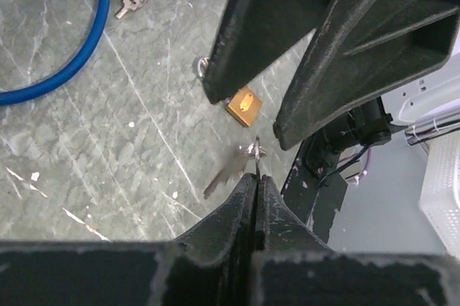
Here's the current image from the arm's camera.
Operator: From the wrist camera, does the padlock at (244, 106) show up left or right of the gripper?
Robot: left
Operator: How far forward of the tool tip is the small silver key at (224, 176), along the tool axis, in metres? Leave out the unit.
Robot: 0.179
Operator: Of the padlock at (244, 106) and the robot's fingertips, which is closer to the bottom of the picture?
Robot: the robot's fingertips
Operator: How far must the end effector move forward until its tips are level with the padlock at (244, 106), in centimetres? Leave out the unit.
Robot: 29.0
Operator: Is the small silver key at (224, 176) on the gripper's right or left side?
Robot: left
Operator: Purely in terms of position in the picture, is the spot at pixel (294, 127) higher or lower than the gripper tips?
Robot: higher
